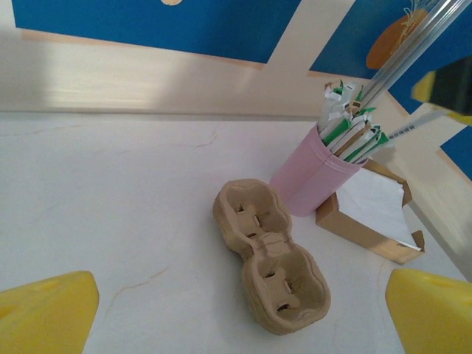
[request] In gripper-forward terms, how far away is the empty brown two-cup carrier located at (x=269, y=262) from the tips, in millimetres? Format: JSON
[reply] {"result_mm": 234}
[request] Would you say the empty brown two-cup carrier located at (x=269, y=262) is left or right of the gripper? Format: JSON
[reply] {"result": "right"}
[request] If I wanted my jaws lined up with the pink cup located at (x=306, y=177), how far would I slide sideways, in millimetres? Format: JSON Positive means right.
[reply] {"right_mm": 112}
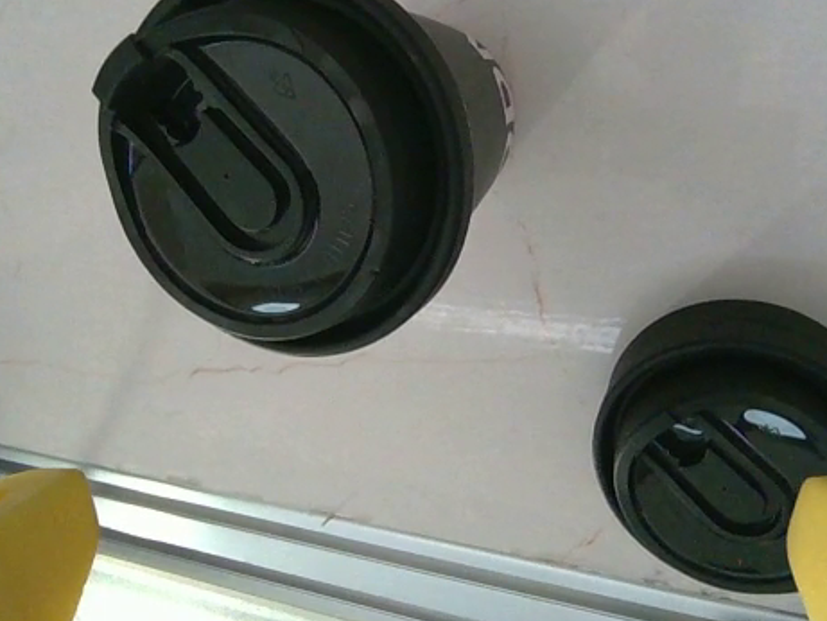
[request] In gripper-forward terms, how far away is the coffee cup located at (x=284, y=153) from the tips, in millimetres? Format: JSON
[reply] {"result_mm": 65}
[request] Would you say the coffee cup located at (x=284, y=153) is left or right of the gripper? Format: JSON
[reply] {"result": "left"}
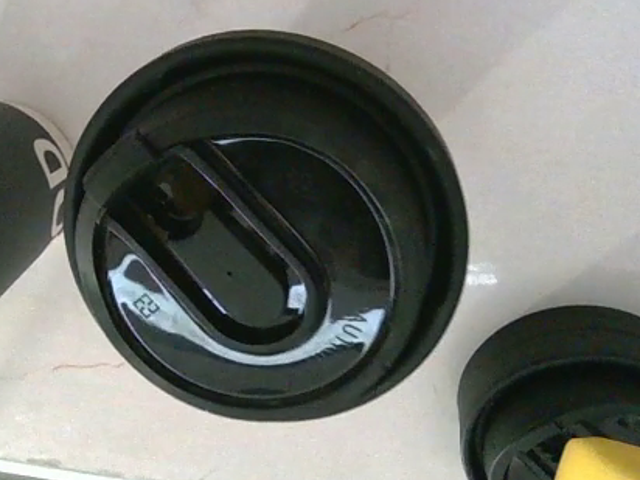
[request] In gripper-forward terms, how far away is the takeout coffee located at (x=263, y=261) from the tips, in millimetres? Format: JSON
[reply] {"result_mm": 35}
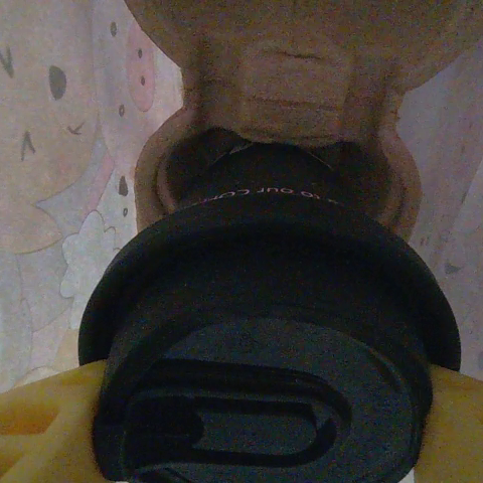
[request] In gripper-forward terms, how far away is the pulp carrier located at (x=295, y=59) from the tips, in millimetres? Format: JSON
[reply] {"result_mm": 54}
